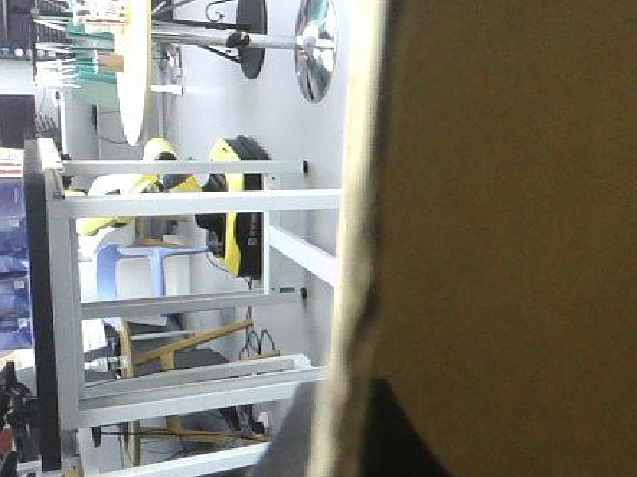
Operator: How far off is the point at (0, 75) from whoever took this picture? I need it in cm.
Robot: About 590.6cm.
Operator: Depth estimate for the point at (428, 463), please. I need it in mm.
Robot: About 88mm.
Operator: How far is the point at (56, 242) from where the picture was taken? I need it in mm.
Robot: About 2001mm.
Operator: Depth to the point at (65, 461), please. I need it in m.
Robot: About 2.254m.
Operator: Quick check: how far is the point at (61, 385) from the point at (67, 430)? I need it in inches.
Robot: About 6.5in.
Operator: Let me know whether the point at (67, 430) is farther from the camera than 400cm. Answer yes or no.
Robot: No.
